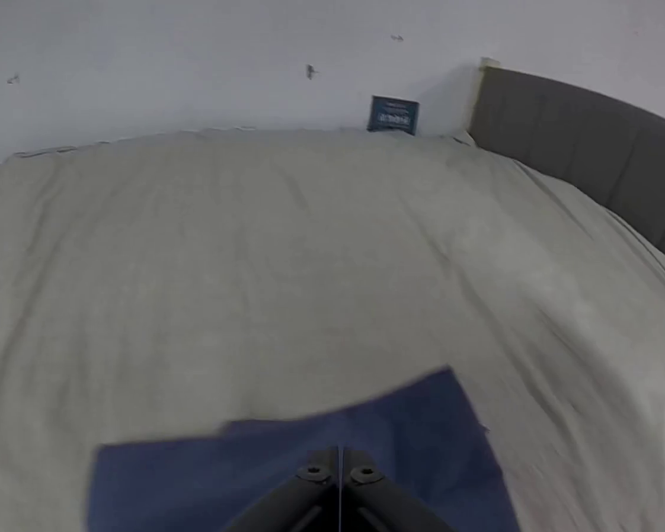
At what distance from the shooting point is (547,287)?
371mm

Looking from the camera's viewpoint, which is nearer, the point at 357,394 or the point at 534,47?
the point at 357,394

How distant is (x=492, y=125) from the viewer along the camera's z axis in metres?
0.96

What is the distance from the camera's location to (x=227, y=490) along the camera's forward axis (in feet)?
0.51

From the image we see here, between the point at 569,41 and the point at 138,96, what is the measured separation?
1.68 meters

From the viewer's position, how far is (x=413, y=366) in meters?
0.25

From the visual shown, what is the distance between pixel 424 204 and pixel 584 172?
495 millimetres

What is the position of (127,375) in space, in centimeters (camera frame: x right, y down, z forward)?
(-15.2, 7.7, 21.0)

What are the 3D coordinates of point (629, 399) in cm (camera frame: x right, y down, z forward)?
(30.0, 12.7, 23.3)

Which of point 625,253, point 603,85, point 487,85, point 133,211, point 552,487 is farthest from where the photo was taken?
point 603,85

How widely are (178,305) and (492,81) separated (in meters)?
1.16

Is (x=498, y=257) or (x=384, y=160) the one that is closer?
(x=498, y=257)

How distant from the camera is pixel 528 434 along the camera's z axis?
0.21 metres

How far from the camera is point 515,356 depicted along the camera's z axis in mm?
274

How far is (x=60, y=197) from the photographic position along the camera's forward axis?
17.09 inches

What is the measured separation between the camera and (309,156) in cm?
67.4

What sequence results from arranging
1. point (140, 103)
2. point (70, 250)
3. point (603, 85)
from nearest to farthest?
point (70, 250) < point (140, 103) < point (603, 85)

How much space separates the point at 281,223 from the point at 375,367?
0.23m

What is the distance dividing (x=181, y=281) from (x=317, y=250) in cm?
14.8

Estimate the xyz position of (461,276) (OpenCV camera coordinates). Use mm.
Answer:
(146, 10, 364)

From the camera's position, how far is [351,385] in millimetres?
234

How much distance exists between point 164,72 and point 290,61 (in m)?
0.38
